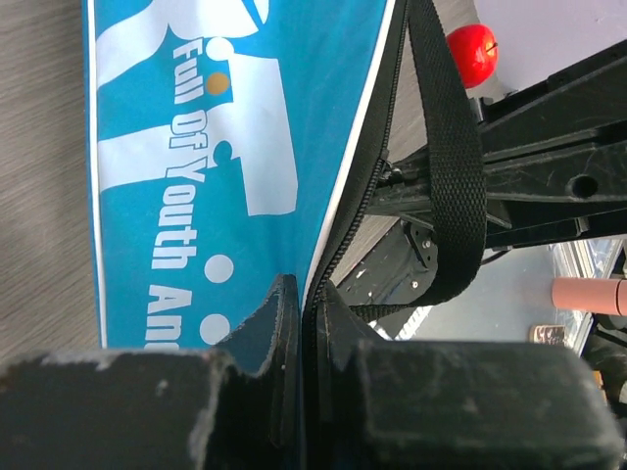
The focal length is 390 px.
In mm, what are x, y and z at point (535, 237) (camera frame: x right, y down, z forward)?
(101, 0, 175)

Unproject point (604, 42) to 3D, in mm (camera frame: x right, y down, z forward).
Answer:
(426, -285, 558)

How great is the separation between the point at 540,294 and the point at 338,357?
781 mm

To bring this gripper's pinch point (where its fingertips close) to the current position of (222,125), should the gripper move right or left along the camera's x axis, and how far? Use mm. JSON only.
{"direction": "left", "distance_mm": 44}

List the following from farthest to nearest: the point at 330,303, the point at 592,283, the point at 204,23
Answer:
the point at 592,283, the point at 204,23, the point at 330,303

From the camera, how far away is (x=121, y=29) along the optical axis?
22.4 cm

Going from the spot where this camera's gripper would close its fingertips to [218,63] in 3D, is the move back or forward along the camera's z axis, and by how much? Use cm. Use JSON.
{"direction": "forward", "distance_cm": 5.4}

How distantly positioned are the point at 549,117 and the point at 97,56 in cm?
24.3

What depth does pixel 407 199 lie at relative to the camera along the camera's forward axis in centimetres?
14.2

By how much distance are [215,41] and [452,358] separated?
8.54 inches

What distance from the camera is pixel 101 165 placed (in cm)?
21.3

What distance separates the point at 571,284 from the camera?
2.409ft

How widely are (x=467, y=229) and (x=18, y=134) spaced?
27.4cm

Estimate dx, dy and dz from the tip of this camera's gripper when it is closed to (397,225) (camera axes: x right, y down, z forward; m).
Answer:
(0.104, -0.032, 0.320)

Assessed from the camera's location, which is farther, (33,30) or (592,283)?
(592,283)

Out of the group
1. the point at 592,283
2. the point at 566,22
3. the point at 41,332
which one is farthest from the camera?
the point at 592,283

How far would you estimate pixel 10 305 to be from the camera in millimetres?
238

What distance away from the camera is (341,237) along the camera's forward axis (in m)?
0.120

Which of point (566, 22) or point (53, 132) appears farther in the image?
point (566, 22)

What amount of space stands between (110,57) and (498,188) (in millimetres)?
225

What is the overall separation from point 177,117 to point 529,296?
0.695 meters

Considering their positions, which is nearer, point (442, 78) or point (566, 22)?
point (442, 78)

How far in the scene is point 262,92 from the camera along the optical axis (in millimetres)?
195

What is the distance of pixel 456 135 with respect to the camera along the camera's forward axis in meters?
0.118

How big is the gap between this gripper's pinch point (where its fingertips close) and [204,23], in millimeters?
157

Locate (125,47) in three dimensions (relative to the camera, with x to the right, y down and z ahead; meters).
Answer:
(-0.110, -0.111, 0.223)

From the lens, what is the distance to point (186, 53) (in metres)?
0.211
